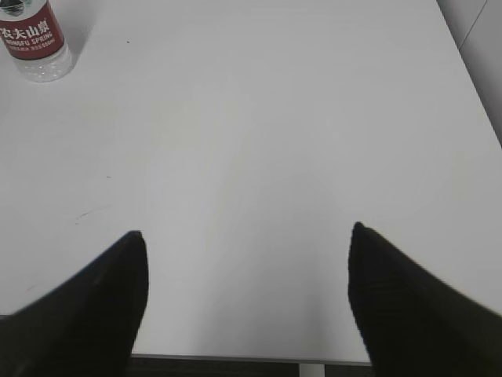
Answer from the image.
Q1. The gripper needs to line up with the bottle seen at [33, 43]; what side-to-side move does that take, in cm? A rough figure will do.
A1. 22 centimetres left.

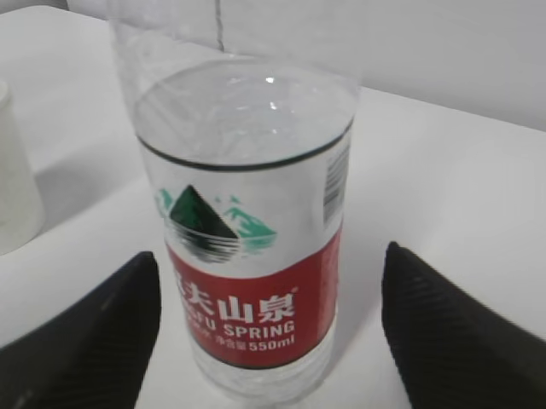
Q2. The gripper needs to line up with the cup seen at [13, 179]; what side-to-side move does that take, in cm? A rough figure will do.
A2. 15 centimetres left.

